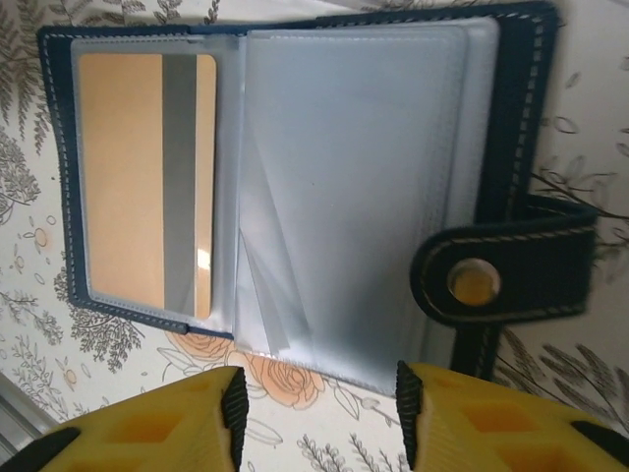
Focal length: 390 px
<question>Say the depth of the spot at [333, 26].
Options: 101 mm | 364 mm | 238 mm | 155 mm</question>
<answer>101 mm</answer>
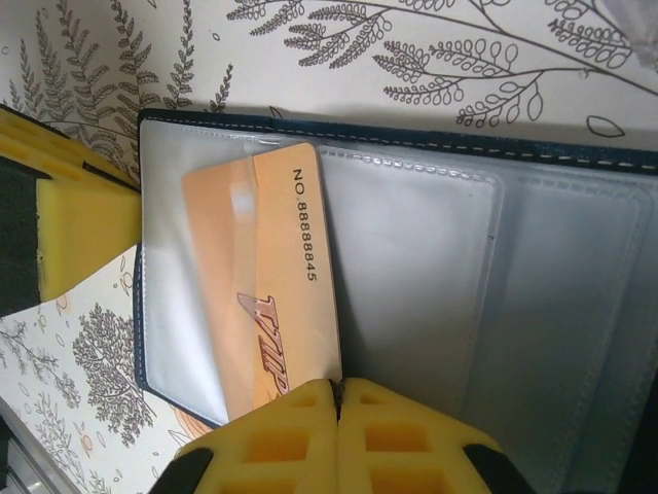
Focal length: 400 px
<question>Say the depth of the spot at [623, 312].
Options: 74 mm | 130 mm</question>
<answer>74 mm</answer>
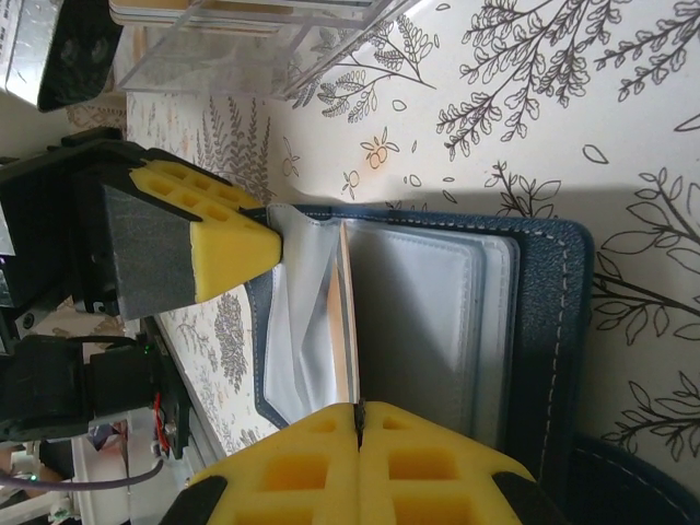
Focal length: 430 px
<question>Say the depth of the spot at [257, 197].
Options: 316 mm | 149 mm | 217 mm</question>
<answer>217 mm</answer>
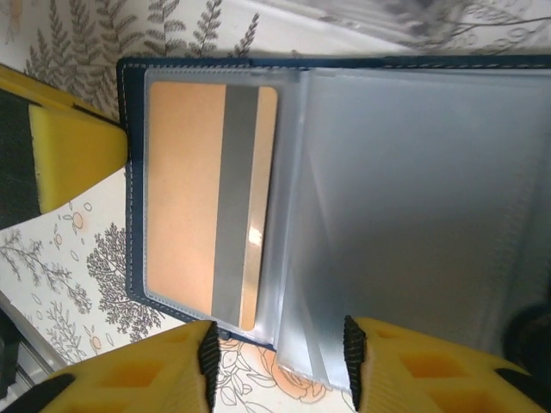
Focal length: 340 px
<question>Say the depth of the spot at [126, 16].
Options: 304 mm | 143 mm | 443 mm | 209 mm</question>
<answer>143 mm</answer>
